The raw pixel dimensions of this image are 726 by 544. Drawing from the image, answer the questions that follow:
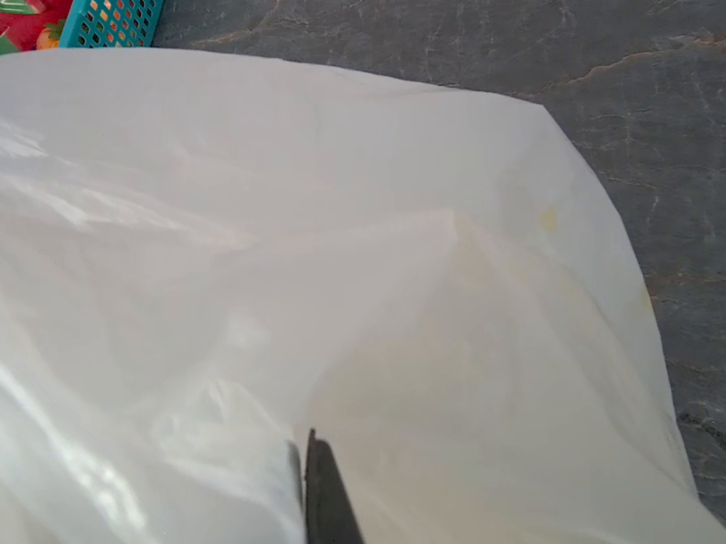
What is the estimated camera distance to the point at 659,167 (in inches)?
10.70

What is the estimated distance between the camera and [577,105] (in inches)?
11.34

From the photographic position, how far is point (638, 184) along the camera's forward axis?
27.4cm

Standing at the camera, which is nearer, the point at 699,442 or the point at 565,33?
the point at 699,442

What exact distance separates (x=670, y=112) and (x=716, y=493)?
18.3 cm

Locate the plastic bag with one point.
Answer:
(206, 242)

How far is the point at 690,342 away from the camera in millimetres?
259

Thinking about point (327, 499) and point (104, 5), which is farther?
point (104, 5)

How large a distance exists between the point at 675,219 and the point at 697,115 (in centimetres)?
5.8

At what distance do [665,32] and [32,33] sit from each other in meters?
0.533

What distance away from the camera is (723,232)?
26.0cm

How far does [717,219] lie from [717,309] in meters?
0.044

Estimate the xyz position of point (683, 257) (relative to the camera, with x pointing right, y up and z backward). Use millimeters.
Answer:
(165, 10, -264)

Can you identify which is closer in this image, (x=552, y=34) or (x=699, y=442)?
(x=699, y=442)

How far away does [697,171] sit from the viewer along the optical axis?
267 millimetres

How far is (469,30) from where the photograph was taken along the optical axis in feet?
1.031

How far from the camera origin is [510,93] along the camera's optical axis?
0.986 ft

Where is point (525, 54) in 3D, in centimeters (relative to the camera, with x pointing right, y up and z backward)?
(10.5, 13.7, -30.1)
